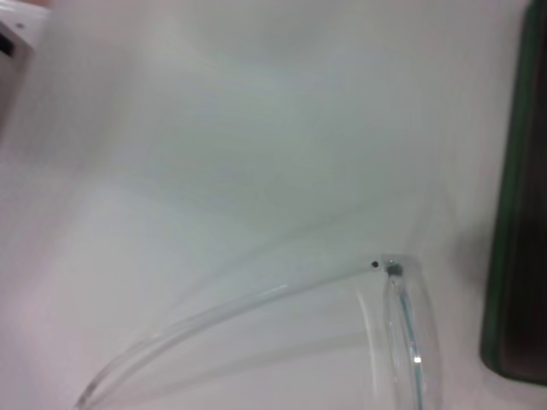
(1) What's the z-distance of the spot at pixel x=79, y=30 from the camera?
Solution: 22.6cm
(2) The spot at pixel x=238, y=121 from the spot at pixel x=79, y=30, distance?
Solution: 7.9cm
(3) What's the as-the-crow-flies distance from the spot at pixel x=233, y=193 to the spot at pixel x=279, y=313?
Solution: 5.4cm
